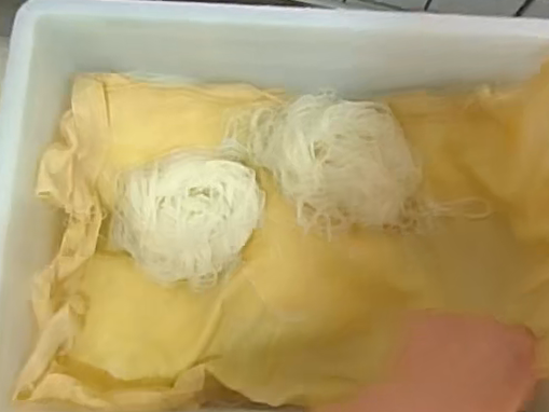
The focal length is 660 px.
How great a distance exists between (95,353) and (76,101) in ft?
0.629

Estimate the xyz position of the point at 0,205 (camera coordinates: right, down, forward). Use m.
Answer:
(-0.181, 0.000, 0.432)

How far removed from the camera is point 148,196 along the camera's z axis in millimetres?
503

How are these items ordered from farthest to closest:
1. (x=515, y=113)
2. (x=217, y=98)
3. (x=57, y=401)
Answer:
(x=217, y=98), (x=515, y=113), (x=57, y=401)

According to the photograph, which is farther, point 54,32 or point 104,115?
point 104,115

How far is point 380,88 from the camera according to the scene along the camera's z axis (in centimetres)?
54.1

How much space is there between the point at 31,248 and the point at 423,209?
0.997 feet

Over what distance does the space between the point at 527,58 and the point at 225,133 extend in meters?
0.239

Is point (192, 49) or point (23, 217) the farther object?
point (192, 49)

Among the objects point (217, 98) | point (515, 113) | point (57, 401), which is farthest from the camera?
point (217, 98)

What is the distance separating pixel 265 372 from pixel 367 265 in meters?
0.116

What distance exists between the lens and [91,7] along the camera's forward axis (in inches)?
18.47

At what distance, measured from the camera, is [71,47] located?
0.485 metres

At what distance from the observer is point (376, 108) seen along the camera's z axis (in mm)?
532

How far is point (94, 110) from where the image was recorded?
510 mm

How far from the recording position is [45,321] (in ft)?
1.577

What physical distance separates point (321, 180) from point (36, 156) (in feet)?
0.700

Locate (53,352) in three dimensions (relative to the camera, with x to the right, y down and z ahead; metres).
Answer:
(-0.160, 0.106, 0.474)

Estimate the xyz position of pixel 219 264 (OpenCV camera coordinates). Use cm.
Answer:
(-4.3, 4.6, 51.7)

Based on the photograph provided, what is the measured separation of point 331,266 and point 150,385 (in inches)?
6.41

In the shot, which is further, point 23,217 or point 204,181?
point 204,181

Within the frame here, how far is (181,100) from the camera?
1.781 feet

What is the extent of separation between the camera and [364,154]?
51.8 cm
